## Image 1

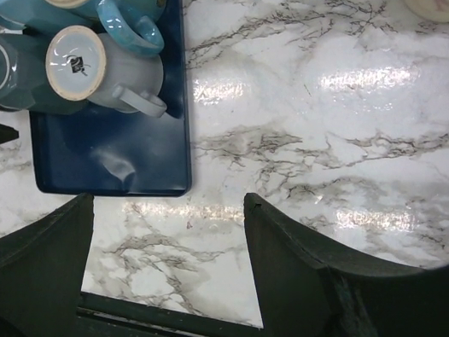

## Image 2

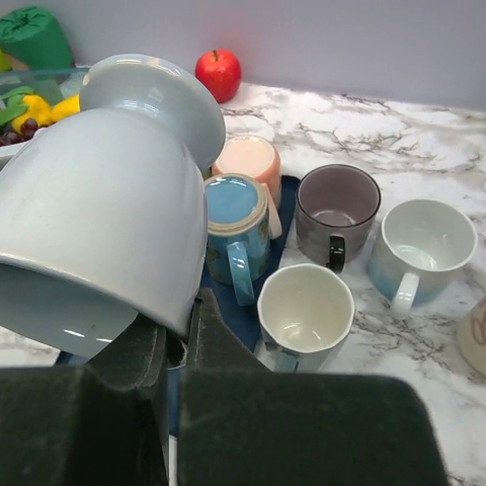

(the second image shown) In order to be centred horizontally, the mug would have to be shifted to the left.
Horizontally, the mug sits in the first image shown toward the left.
